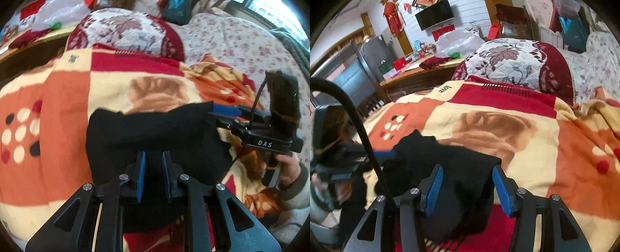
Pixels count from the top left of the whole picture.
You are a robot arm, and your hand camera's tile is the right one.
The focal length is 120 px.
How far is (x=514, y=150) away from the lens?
208 millimetres

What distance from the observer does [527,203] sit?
0.060m

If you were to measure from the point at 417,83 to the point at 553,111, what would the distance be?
1009mm

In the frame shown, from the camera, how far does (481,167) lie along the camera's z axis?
137 millimetres

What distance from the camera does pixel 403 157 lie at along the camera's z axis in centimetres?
18.4

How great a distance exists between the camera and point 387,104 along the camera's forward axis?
48.6 centimetres

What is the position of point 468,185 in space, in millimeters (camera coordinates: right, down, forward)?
(2, 57, 134)

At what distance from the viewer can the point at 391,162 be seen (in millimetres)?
172

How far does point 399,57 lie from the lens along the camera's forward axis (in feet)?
7.029

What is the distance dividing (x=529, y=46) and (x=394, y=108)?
682mm

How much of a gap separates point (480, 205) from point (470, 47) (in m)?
0.827

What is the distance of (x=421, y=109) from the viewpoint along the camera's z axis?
333mm

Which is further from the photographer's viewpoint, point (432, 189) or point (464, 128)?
point (464, 128)

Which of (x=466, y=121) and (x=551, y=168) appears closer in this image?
(x=551, y=168)

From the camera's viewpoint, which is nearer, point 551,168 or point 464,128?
point 551,168

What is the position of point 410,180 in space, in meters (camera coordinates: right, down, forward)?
(-0.086, 0.067, 0.162)

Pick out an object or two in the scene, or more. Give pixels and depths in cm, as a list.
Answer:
- floral cushion [513, 62]: 34.9 cm

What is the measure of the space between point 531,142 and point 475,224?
17.6 centimetres
